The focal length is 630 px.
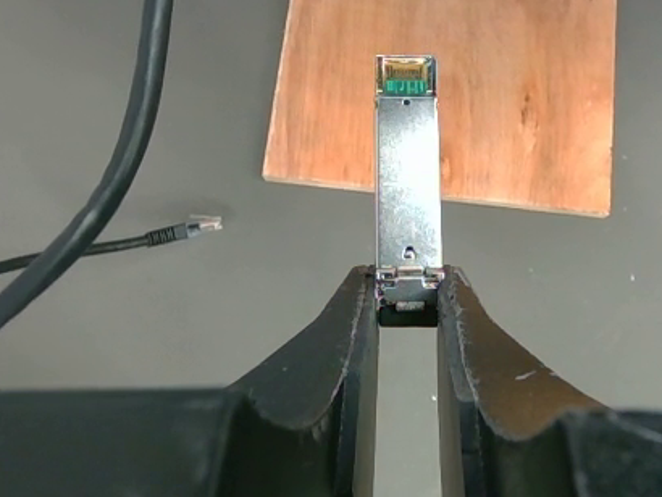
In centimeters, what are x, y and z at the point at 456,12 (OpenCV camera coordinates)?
(8.4, -15.9, 40.7)

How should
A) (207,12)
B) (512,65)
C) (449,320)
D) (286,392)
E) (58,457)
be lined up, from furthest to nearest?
1. (207,12)
2. (512,65)
3. (449,320)
4. (286,392)
5. (58,457)

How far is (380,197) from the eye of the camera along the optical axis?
0.441ft

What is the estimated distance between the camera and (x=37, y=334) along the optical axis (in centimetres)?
40.7

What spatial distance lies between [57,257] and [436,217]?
8.4 cm

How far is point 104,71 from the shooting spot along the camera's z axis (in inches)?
16.73

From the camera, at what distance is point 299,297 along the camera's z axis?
401 mm

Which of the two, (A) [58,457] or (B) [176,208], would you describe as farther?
(B) [176,208]

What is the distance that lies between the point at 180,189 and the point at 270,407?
1.164ft

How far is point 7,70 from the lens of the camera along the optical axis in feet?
1.41

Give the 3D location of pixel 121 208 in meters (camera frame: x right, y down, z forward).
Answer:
(-0.130, -0.026, 0.413)

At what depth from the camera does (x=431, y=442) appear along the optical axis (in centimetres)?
38.4

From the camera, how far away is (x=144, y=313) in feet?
1.33

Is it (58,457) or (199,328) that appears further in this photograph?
(199,328)

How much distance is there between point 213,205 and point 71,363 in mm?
126

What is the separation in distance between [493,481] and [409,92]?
0.10 metres

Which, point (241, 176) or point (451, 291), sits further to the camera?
point (241, 176)

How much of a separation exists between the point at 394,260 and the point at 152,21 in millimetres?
75

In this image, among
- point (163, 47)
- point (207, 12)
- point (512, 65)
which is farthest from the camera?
point (207, 12)

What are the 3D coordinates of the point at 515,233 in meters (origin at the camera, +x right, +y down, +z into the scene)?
(0.119, -0.010, 0.397)

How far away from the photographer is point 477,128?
0.40 meters

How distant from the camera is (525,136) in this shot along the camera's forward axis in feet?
1.30

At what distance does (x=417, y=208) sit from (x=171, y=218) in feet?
0.99
